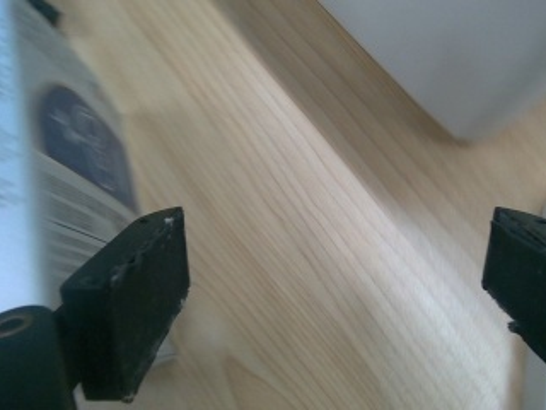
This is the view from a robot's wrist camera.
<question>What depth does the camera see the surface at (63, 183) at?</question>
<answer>About 0.125 metres</answer>
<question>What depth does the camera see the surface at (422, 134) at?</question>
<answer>About 0.192 metres</answer>
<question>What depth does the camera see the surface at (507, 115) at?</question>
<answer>About 0.155 metres</answer>
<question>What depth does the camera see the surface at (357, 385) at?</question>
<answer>About 0.160 metres</answer>
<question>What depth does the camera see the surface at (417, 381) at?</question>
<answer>About 0.158 metres</answer>
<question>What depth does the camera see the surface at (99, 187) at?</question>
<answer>About 0.146 metres</answer>
